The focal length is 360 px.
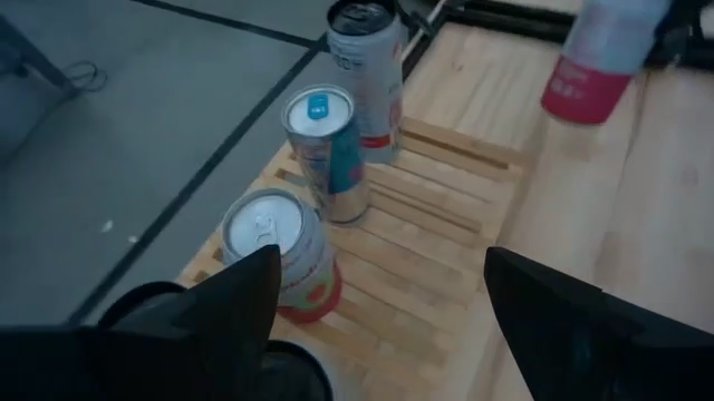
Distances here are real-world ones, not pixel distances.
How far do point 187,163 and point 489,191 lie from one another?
1.685m

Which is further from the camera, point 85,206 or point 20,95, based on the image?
point 20,95

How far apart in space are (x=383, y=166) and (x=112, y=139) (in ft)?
6.591

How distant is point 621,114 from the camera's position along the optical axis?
1.928ft

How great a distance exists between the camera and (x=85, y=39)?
2402mm

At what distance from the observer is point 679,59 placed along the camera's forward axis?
2.024 feet

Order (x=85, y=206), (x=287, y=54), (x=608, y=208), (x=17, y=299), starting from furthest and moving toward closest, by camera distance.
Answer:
1. (x=287, y=54)
2. (x=85, y=206)
3. (x=17, y=299)
4. (x=608, y=208)

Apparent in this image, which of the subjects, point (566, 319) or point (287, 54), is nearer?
point (566, 319)

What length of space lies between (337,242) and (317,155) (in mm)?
107

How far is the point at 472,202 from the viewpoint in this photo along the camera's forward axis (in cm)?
34.6

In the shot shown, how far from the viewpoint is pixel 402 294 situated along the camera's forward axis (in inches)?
12.11

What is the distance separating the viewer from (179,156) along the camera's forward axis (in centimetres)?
175.8

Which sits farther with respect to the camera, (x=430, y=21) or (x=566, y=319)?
(x=430, y=21)

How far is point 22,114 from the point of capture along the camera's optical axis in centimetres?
202.3

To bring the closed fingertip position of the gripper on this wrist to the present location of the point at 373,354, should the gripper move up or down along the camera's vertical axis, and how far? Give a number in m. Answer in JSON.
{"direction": "down", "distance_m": 0.100}

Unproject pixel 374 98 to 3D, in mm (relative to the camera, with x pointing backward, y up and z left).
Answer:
(-298, 87, -12)

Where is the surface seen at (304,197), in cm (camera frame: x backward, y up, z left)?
(-36.6, 0.6, 5.6)

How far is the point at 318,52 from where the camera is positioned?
206.8cm

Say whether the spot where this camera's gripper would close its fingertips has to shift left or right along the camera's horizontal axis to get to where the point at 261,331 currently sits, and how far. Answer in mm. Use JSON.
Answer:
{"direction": "left", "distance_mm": 34}

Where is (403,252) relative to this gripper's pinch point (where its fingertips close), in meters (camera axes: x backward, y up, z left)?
(-0.217, -0.025, -0.030)

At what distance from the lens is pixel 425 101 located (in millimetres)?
652

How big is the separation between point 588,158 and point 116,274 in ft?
5.407

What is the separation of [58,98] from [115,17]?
829mm

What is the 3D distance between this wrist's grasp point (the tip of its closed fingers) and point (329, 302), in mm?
194

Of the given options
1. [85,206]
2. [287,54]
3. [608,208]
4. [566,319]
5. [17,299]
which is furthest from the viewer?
[287,54]

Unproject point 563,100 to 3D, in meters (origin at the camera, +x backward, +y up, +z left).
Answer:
(-0.344, 0.099, -0.197)
